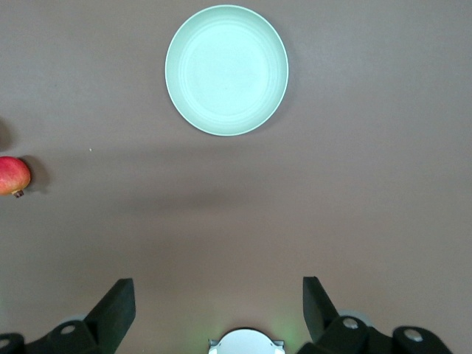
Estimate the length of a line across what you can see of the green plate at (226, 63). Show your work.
Physical span ~ 22.4 cm
Opposite edges: (165, 70), (287, 70)
Span in the image = 287 - 165 = 122 px
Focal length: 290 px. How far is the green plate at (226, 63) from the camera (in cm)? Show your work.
Distance = focal length * physical span / span in the image = 290 * 22.4 / 122 = 53.2 cm
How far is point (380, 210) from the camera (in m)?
0.586
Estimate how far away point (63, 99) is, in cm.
57.2
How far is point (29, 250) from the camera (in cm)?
67.5
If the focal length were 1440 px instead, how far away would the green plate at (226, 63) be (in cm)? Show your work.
Distance = focal length * physical span / span in the image = 1440 * 22.4 / 122 = 264.4 cm
